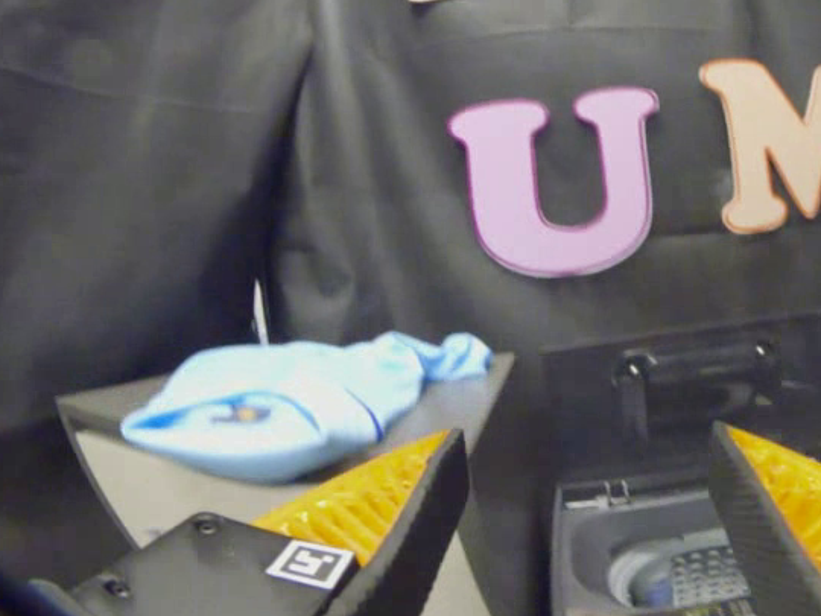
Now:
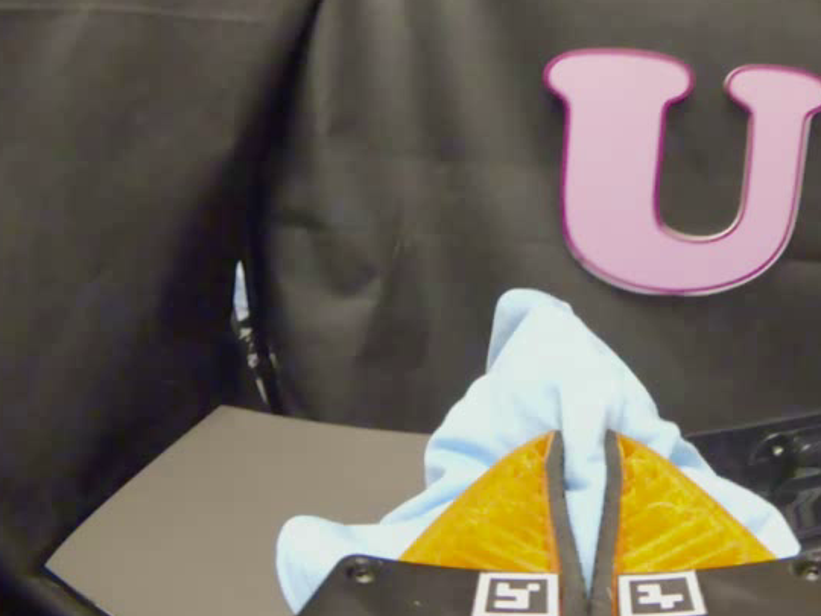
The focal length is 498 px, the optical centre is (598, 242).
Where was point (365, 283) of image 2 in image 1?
[343, 288]
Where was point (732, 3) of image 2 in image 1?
[573, 51]
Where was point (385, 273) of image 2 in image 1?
[356, 279]
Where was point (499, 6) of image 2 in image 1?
[414, 87]
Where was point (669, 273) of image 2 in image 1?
[560, 258]
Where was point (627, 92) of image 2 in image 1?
[504, 130]
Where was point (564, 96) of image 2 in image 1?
[463, 141]
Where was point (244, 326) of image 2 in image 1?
[261, 324]
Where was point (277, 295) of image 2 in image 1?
[284, 300]
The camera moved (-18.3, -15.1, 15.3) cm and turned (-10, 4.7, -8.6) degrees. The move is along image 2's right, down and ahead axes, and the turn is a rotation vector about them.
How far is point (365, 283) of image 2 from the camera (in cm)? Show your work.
In image 1: (343, 288)
Lens distortion: too large to triangulate
Estimated depth ≈ 48.3 cm
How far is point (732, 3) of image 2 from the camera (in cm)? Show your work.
In image 1: (573, 51)
Lens distortion: too large to triangulate
Estimated depth ≈ 48.5 cm
